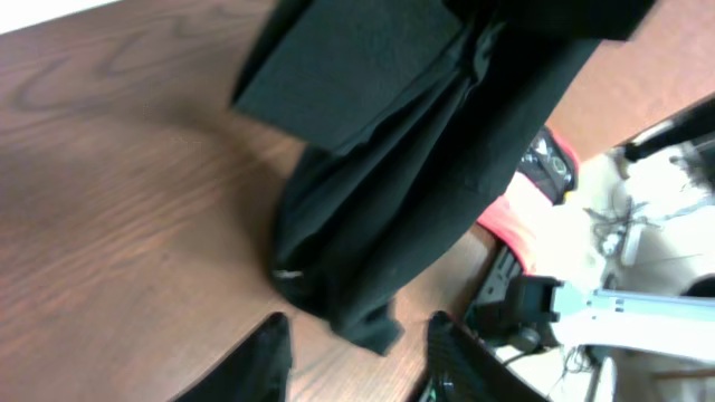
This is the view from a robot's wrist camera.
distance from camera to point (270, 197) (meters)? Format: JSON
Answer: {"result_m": 0.538}
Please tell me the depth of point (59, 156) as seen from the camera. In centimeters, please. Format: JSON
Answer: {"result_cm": 44.4}
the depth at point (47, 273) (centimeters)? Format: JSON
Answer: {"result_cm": 39.3}
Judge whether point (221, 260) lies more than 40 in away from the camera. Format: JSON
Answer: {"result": false}
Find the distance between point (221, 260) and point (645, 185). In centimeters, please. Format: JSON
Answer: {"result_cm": 324.3}
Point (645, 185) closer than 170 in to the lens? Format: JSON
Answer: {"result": true}
